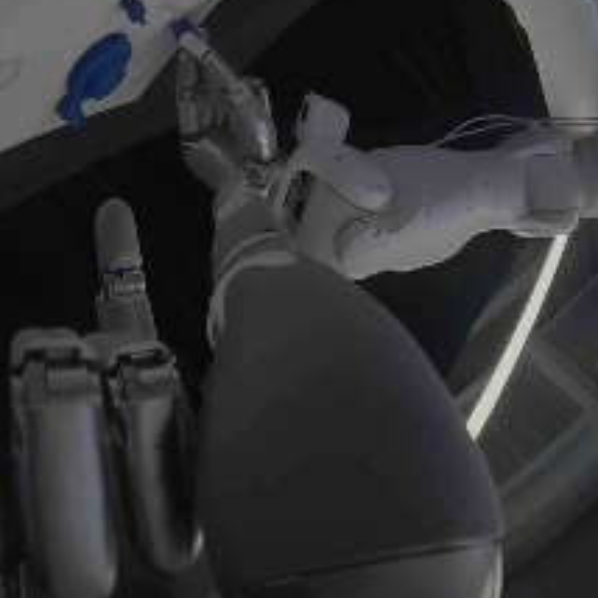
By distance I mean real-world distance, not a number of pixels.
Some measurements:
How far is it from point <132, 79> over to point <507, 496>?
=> Approx. 241 cm
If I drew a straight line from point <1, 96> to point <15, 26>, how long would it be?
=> Approx. 7 cm
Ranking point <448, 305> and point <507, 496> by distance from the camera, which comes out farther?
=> Point <507, 496>
